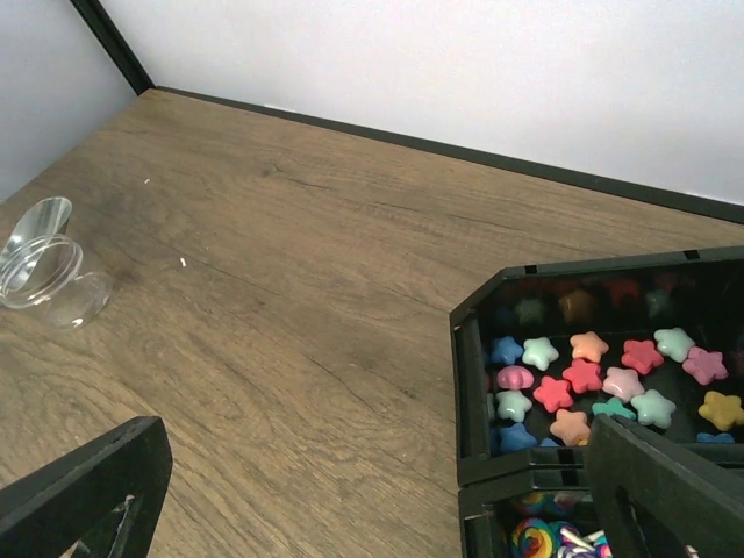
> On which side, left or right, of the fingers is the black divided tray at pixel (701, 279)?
Pretty sure it's right.
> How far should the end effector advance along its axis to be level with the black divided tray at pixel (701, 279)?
17.2 cm.
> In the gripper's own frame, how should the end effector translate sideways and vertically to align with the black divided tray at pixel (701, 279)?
Go 19.3 cm to the right and 4.1 cm down.
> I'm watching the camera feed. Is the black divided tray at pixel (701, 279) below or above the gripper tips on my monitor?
In the shot, the black divided tray at pixel (701, 279) is above the gripper tips.
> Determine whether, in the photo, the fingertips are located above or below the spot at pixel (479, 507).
The fingertips appear above the spot at pixel (479, 507) in the photo.
